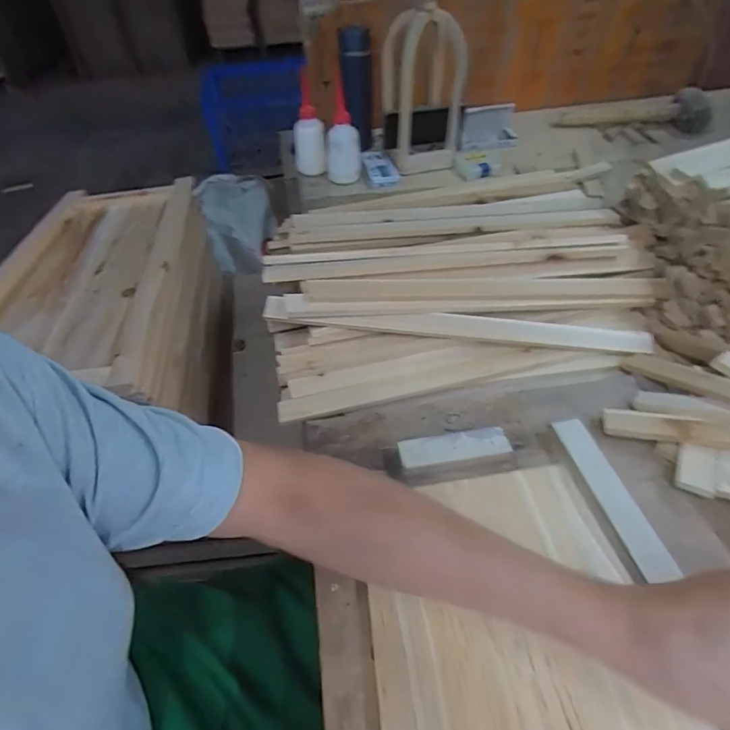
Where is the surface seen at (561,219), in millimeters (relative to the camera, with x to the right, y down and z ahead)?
(276, -204, 641)

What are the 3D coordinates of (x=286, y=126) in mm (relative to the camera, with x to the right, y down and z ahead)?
(-361, -1095, 2094)

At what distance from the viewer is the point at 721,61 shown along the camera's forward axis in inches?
42.64

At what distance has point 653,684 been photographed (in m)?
0.223

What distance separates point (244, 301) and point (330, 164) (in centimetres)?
32.5

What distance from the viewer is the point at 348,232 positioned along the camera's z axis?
0.613 metres

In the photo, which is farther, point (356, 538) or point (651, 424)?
point (651, 424)

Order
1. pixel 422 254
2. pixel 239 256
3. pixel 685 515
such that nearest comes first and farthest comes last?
1. pixel 685 515
2. pixel 422 254
3. pixel 239 256

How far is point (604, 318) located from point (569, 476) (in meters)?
0.249

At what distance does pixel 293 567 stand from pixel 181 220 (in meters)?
0.516

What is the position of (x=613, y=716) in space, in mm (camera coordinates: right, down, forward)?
(165, 233, 303)

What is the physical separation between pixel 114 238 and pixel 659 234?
784mm

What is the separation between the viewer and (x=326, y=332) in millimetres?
531

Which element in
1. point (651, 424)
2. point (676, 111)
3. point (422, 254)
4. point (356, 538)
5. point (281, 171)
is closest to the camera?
point (356, 538)

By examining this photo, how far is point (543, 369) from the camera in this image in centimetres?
53.6

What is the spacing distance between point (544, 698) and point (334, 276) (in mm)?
426

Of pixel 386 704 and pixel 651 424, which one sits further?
pixel 651 424

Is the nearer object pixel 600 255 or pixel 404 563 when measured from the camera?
pixel 404 563

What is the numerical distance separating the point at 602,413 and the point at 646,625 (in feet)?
0.898

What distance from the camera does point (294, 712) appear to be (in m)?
0.399

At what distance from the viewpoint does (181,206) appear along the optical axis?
2.332 ft

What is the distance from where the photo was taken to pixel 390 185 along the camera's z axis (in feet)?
2.887

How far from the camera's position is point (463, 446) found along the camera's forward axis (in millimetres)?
443
